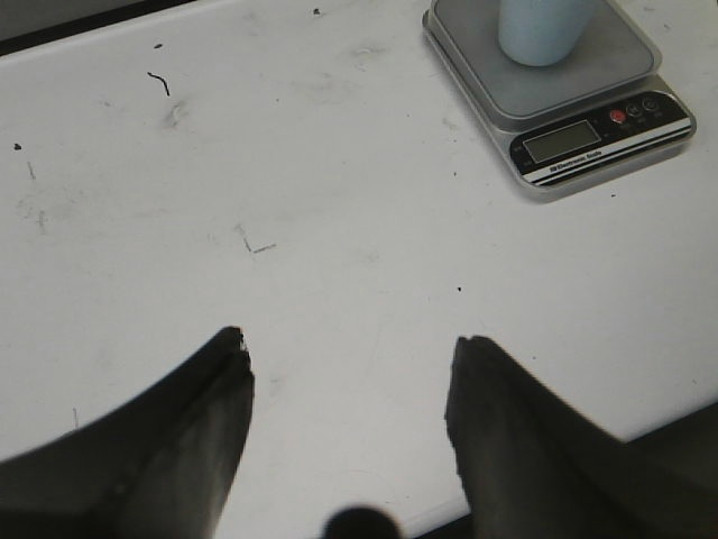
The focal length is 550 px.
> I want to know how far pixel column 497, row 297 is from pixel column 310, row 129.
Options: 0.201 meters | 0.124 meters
0.201 meters
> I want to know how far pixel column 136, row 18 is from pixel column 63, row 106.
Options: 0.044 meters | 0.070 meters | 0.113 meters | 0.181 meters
0.113 meters
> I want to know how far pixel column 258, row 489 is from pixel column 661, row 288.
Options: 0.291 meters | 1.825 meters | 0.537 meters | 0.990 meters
0.291 meters
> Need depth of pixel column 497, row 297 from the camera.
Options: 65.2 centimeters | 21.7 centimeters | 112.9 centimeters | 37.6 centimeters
37.6 centimeters
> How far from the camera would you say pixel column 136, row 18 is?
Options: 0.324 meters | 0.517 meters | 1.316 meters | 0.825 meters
0.517 meters
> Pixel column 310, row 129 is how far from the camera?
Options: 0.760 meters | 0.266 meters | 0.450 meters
0.450 meters
